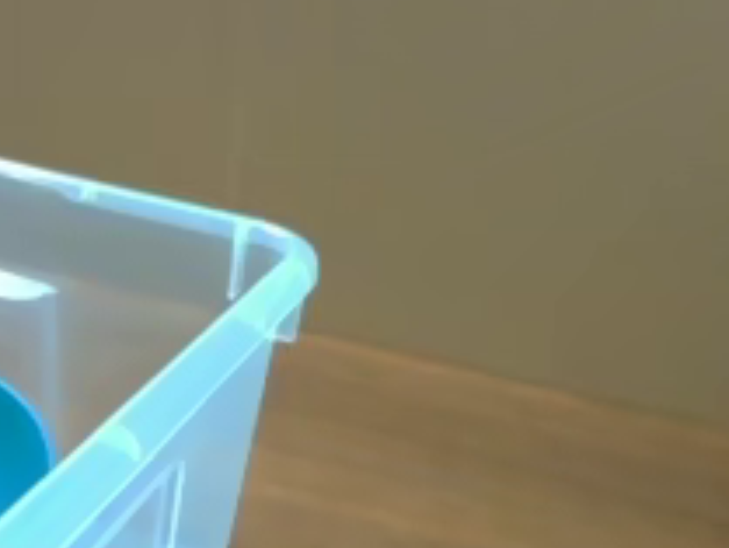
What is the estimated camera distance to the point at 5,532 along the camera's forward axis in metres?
0.21

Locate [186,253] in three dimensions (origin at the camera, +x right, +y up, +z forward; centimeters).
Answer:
(-5.9, 0.6, 39.6)

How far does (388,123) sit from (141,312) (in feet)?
0.77

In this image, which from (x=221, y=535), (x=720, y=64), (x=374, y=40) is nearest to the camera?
(x=221, y=535)

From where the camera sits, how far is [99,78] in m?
0.63

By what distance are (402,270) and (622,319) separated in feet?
0.40

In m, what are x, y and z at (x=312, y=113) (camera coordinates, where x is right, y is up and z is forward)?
(-0.025, 0.082, 0.608)

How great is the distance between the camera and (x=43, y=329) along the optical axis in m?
0.41

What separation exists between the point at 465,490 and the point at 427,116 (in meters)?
0.20

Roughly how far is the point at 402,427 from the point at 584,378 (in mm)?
122

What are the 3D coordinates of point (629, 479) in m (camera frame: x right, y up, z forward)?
(0.132, -0.102, 0.546)

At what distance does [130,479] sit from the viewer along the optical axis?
250mm

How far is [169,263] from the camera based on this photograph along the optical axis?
39.8cm

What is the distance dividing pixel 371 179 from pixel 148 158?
0.408ft

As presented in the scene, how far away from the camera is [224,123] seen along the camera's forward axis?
623 mm

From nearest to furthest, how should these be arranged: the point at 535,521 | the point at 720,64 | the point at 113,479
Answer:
the point at 113,479
the point at 535,521
the point at 720,64

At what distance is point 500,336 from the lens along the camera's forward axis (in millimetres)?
626

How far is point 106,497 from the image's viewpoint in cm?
23.8

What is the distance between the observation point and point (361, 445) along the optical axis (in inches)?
21.21

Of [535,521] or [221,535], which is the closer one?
[221,535]

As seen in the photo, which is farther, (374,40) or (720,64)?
(374,40)

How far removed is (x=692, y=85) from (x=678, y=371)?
155 millimetres
